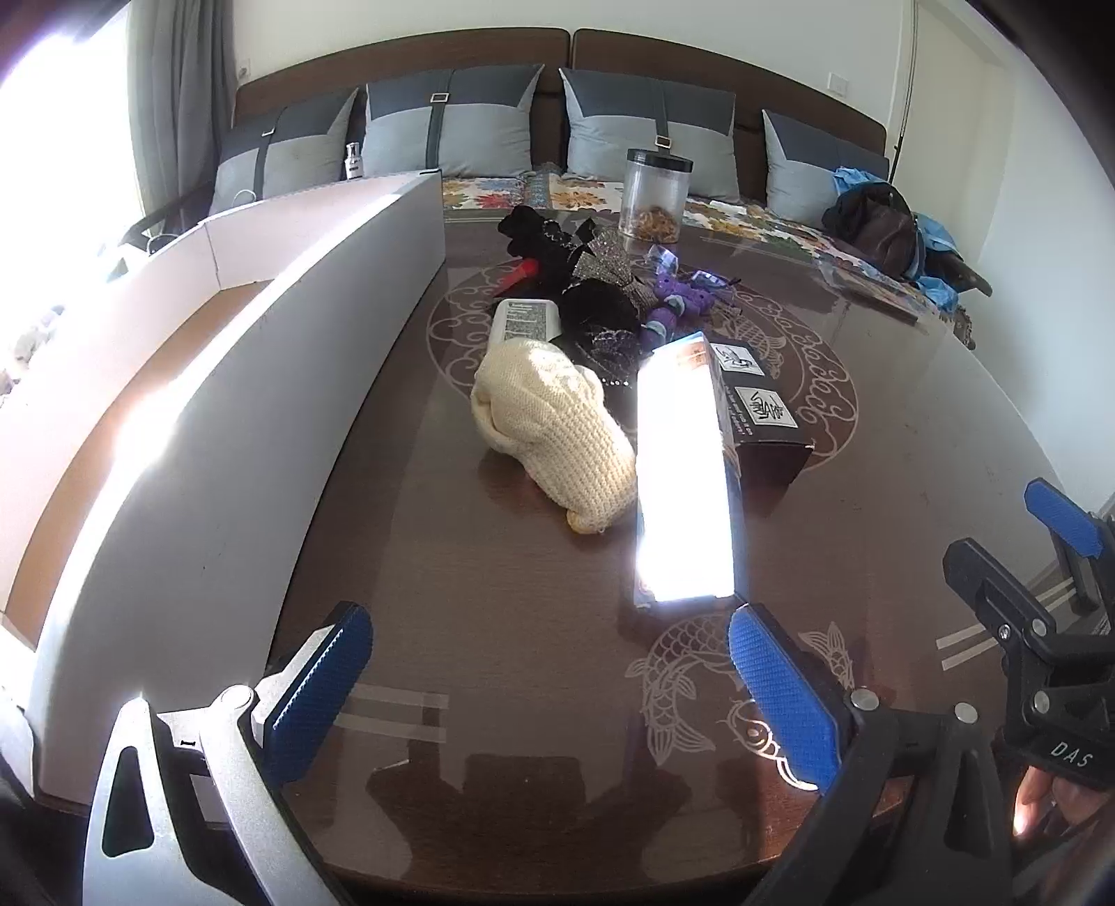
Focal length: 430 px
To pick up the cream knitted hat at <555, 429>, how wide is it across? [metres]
Somewhere near 0.054 metres.
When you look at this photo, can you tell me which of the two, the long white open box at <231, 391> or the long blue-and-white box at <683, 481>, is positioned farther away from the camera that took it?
Probably the long blue-and-white box.
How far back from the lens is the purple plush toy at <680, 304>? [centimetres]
The purple plush toy at <680, 304> sits about 31.2 centimetres away.
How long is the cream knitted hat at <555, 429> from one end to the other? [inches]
Roughly 3.7 inches at its longest.
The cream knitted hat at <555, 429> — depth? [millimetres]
Maybe 187 millimetres.
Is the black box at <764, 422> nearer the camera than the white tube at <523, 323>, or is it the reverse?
The black box is closer.
